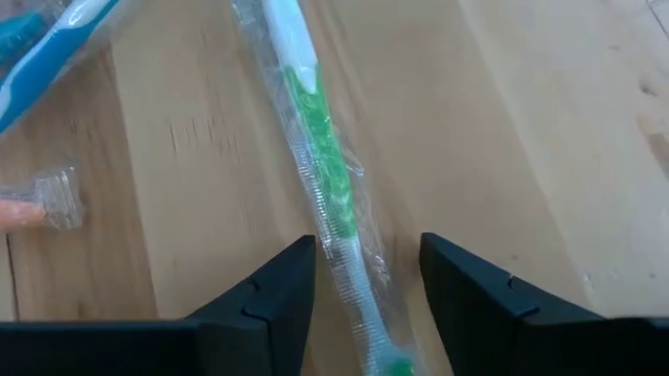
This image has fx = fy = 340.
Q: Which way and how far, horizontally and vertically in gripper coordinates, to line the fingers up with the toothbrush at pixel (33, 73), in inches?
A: Go 4.4 inches left and 2.1 inches up.
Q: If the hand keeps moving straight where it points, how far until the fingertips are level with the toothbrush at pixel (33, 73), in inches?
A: About 0.8 inches.
